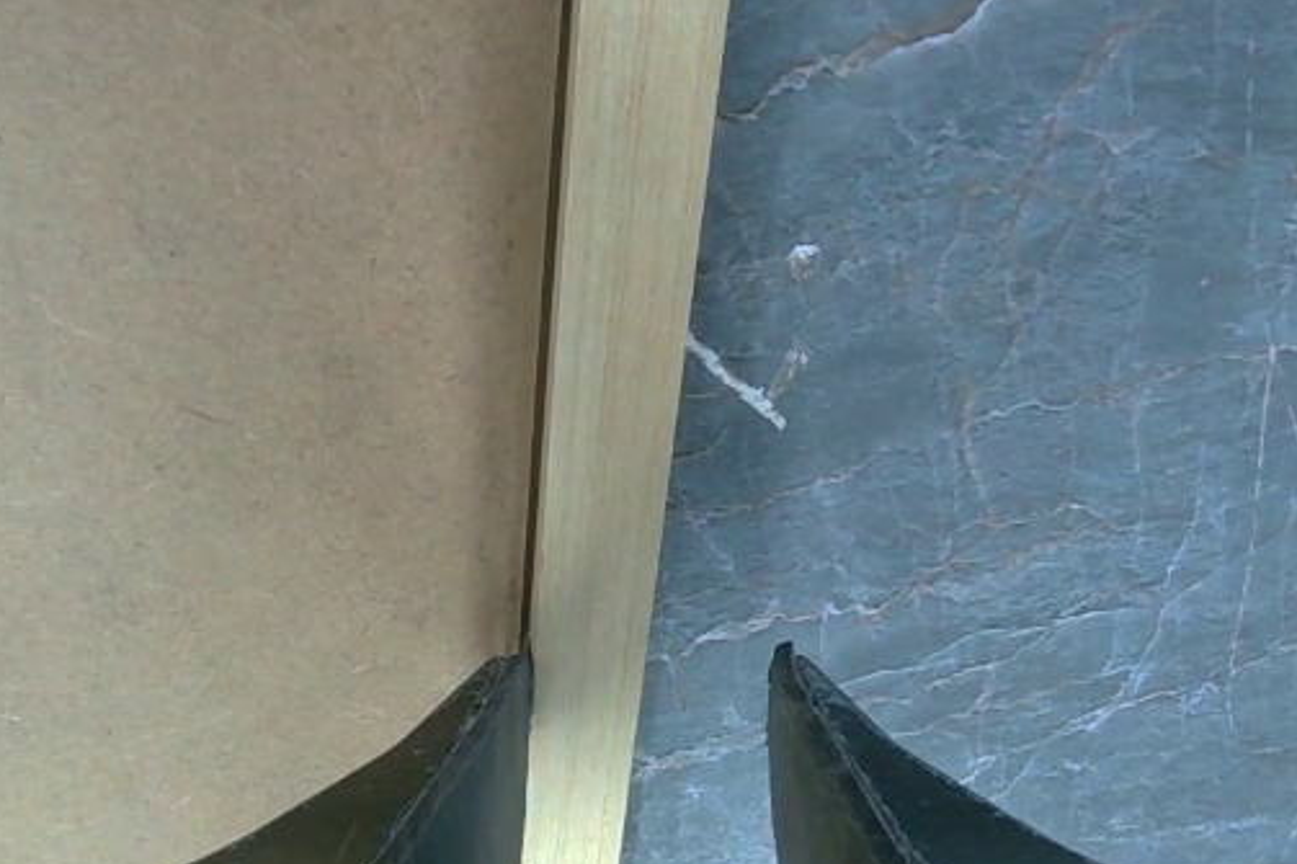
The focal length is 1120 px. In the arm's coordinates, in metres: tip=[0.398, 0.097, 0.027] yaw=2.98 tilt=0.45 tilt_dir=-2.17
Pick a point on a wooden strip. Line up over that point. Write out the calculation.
Wooden strip: pixel (645, 186)
Where the gripper would land: (642, 662)
Error right in the image ~ 0.001 m
Error up in the image ~ 0.063 m
Image right, in the arm's axes = (cos(yaw), sin(yaw)) = (cos(2.98), sin(2.98)) = (-0.987, 0.161)
Image up, in the arm's axes = (-sin(yaw), cos(yaw)) = (-0.161, -0.987)
Move = error right * image right + error up * image up = 0.001 * (-0.987, 0.161) + 0.063 * (-0.161, -0.987) = (-0.011, -0.062) m
New position = tip + move = (0.398, 0.097) + (-0.011, -0.062) = (0.387, 0.035) m
Length of the move = sqrt((-0.011)**2 + (-0.062)**2) = 0.063 m
Lined up to begin with (within 0.02 m)? 0.063 >= 0.02, so no
